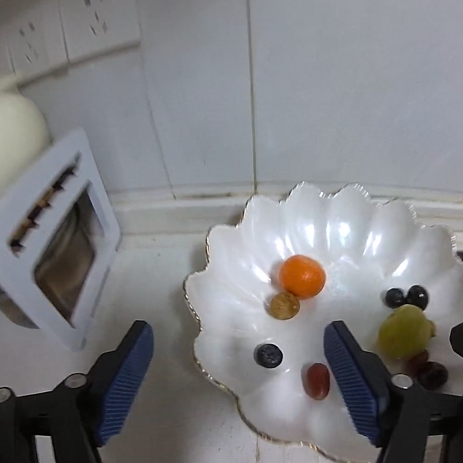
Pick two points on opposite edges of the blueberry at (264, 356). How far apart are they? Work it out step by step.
True span ≈ 2.5 cm
Opposite edges: (253, 356), (283, 356)
Apparent span = 283 - 253 = 30 px
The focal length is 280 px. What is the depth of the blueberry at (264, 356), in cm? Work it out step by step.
Depth = focal length × true span / apparent span = 280 × 2.5 / 30 = 23.3 cm
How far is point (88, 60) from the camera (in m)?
0.220
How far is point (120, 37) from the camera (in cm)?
20.6
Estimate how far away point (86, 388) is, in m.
0.070
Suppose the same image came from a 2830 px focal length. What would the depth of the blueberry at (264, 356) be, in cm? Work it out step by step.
Depth = focal length × true span / apparent span = 2830 × 2.5 / 30 = 235.8 cm
